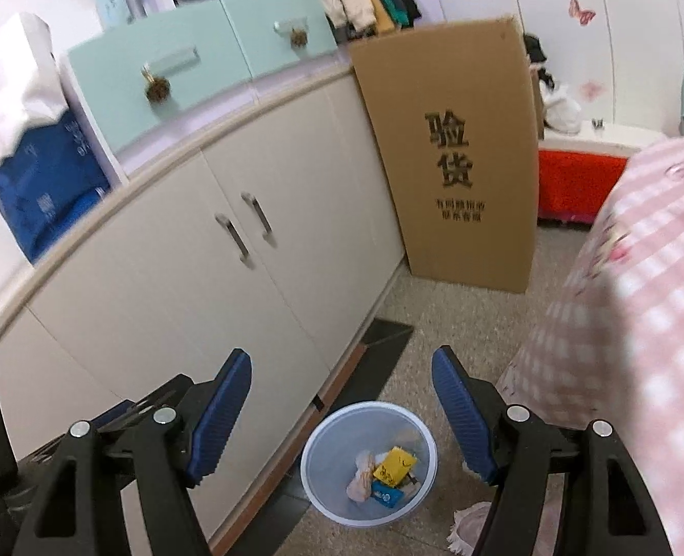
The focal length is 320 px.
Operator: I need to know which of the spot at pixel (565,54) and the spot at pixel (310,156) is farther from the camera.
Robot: the spot at pixel (565,54)
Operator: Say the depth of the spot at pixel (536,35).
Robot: 79.2 cm
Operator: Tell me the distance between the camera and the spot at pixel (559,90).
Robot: 79.1 cm
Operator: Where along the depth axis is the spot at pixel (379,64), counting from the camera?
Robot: 65.4 cm
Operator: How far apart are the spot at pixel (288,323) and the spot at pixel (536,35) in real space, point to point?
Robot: 139.8 cm
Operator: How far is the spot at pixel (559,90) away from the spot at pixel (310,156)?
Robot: 96.4 cm
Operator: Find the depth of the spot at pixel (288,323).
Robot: 70.1 cm
